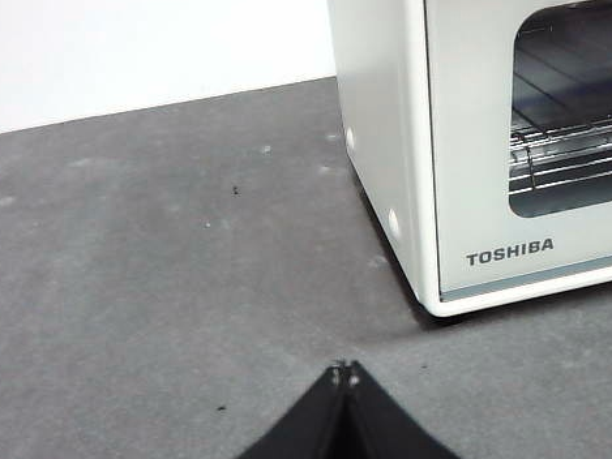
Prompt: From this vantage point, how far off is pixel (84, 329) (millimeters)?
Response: Approximately 356mm.

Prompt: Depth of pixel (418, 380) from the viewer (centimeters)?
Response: Approximately 27.5cm.

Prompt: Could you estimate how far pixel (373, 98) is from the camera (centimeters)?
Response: Approximately 29.5cm.

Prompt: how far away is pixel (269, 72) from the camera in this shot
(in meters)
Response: Approximately 0.713m.

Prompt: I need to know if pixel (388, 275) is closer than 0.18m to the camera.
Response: No.

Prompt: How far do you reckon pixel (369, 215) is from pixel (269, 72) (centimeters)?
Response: Approximately 35.3cm.

